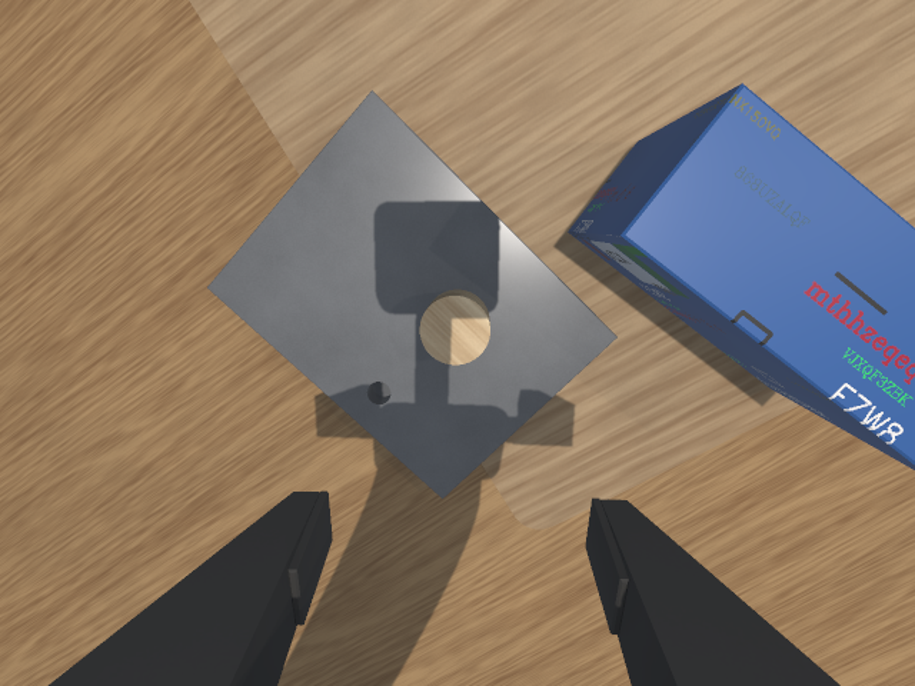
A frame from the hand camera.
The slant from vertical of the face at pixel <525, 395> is 90 deg.
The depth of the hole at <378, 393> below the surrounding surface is 1.2 centimetres.
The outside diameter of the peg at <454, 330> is 2.9 centimetres.
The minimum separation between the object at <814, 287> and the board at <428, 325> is 1.7 centimetres.
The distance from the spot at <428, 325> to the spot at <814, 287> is 12.8 centimetres.
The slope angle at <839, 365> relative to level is 0 deg.
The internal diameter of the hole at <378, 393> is 1.1 centimetres.
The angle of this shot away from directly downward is 13 deg.
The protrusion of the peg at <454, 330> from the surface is 2.1 centimetres.
